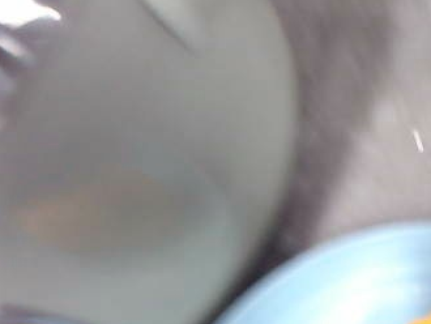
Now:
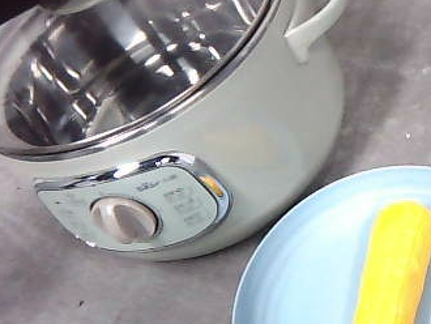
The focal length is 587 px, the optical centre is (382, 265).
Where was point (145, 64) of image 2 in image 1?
out of view
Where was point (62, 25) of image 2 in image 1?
out of view
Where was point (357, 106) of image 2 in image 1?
[321, 84]
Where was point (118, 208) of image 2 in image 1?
out of view
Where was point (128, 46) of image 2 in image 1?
out of view
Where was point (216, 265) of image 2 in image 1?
out of view
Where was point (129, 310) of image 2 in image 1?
out of view
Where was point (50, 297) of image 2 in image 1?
out of view
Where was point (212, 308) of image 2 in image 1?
out of view
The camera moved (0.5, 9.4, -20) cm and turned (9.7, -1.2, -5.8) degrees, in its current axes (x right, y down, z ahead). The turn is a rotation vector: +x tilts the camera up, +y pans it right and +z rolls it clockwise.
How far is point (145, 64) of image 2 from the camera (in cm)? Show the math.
Match in image 1: out of view, so can't triangulate
Depth by eye ≈ 49.3 cm
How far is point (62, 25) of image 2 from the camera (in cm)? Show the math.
Match in image 1: out of view, so can't triangulate
Depth by eye ≈ 45.4 cm
